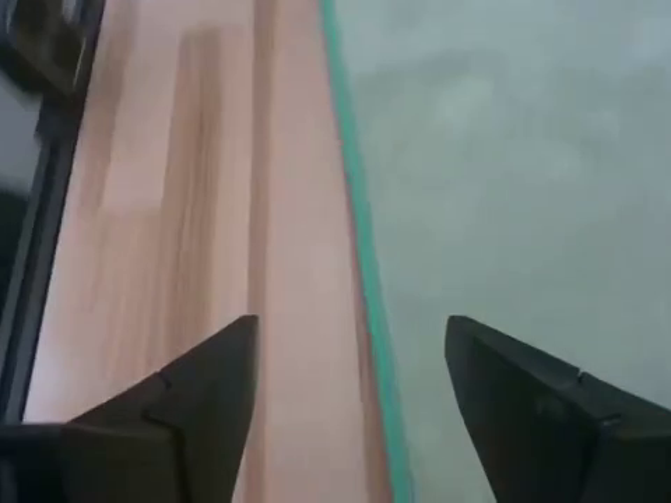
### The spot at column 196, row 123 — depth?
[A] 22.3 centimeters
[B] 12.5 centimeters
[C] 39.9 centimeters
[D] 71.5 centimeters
A

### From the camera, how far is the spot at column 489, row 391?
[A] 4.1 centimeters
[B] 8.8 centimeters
B

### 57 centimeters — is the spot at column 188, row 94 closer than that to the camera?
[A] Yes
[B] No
A

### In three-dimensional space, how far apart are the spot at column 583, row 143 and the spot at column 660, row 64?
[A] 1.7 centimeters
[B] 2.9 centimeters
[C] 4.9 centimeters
C

